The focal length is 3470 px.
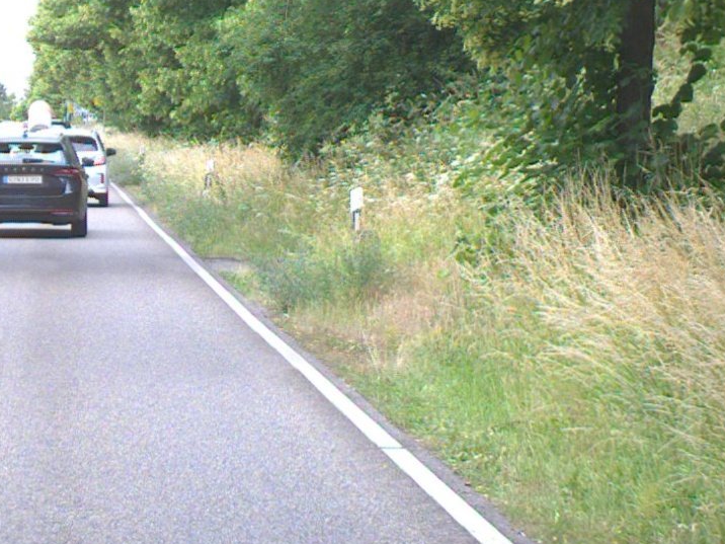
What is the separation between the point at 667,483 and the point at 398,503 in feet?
4.09

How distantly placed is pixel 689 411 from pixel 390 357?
9121mm

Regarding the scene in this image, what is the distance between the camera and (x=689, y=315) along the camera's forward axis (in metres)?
14.4

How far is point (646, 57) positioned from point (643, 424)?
32.1 feet

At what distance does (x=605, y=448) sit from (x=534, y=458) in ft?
1.07

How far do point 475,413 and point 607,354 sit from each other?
1.83 meters

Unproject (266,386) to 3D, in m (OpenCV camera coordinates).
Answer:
(-0.58, 0.70, 21.35)

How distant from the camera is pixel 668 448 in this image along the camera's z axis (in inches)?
571

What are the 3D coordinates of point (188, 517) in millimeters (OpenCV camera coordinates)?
(-698, 983, 14013)

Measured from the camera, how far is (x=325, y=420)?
18.9 m

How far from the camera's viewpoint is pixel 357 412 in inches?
760

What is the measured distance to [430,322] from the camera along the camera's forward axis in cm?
2614

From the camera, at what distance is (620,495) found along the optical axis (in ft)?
46.9

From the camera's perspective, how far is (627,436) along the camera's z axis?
16232mm

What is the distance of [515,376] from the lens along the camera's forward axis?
1937cm

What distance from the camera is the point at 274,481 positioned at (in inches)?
612

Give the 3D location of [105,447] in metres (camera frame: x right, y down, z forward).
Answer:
(-1.26, 0.86, 17.07)
